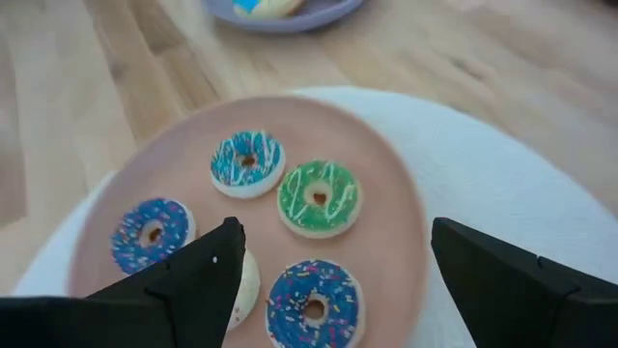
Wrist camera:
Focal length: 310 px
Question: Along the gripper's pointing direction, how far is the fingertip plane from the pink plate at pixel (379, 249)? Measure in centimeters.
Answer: 5.4

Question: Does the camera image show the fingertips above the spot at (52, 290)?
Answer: yes

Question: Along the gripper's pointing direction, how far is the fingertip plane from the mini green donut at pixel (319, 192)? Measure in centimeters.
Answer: 7.9

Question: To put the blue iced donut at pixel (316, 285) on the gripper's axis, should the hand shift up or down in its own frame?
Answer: down

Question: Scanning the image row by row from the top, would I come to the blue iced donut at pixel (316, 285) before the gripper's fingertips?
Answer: no

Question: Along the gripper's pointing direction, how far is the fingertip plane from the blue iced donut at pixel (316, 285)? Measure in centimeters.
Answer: 3.4

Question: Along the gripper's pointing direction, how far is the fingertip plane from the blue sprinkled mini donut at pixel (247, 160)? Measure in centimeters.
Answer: 9.5

